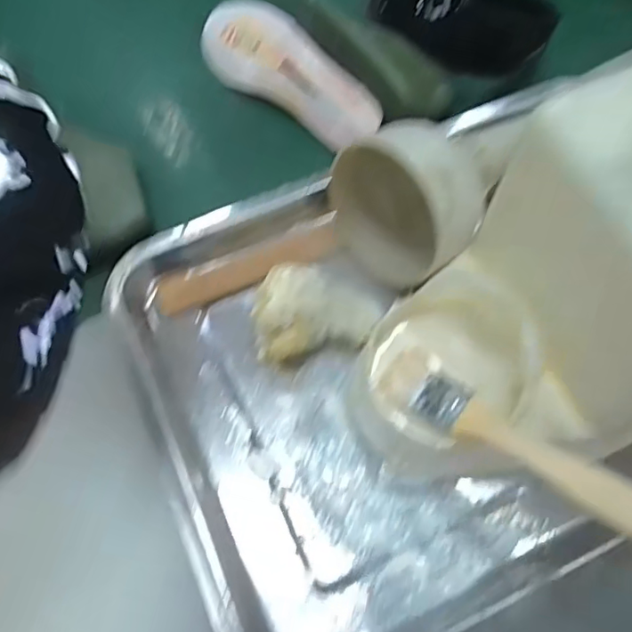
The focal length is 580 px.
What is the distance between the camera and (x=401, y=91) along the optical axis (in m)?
0.47

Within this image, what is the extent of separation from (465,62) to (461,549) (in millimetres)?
412

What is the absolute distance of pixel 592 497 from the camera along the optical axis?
24.3 centimetres

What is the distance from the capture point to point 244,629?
29.2 cm

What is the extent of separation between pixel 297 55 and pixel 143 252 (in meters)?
0.24

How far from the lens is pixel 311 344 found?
34.9 centimetres

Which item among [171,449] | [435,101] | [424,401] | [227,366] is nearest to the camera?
[424,401]

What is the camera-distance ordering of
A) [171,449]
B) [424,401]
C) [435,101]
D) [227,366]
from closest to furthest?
[424,401], [171,449], [227,366], [435,101]

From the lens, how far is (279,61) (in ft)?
1.65

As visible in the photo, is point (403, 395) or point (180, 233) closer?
point (403, 395)

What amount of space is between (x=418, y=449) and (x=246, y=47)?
38.3 centimetres

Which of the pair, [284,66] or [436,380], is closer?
[436,380]

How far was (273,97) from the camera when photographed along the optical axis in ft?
1.67

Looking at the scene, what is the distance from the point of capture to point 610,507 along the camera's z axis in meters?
0.24

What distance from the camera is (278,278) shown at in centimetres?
35.3

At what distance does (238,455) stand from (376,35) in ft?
1.16

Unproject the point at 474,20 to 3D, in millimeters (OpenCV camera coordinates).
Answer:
(134, -251, 496)

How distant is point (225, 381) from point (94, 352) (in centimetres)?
8.0

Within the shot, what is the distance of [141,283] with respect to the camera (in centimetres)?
37.8

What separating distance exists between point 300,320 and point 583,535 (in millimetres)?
192

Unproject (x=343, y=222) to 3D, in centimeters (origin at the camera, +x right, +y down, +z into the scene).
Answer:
(1.8, -6.2, 38.3)

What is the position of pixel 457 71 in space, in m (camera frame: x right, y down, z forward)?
(0.128, -0.221, 0.528)
